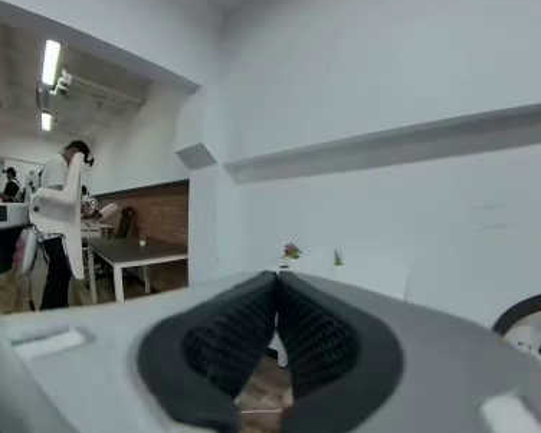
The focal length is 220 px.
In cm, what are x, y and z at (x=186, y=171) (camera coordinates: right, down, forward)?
(-84.5, -42.1, 206.5)

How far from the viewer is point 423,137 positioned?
37.67 inches

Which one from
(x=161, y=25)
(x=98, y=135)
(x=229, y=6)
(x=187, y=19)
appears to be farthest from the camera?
(x=98, y=135)

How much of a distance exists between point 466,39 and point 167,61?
1.936 metres

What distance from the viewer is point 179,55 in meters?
1.339

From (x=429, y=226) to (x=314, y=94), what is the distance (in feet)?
3.260

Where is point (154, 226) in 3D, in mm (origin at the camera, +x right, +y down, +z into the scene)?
(-1552, 183, 2796)

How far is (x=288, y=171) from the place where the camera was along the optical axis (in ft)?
4.875

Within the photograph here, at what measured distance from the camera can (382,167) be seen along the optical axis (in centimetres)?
111.0

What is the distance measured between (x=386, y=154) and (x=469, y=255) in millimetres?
691

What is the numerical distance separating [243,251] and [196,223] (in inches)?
18.37

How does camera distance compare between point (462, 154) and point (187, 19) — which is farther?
point (187, 19)

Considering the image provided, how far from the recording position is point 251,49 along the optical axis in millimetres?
1459

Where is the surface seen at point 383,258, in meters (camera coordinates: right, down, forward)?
(0.613, 0.249, 1.136)

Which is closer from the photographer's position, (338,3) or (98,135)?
(338,3)

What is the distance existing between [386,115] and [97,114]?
564.4 centimetres

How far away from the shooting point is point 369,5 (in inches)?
34.00

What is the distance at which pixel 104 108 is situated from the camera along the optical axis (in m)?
3.594

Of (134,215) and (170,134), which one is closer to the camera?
(170,134)

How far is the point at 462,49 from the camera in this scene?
2.069 ft

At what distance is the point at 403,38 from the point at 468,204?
952mm

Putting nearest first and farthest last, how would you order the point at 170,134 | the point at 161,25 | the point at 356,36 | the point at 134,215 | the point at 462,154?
the point at 462,154
the point at 356,36
the point at 161,25
the point at 170,134
the point at 134,215

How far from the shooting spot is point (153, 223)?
2830 millimetres
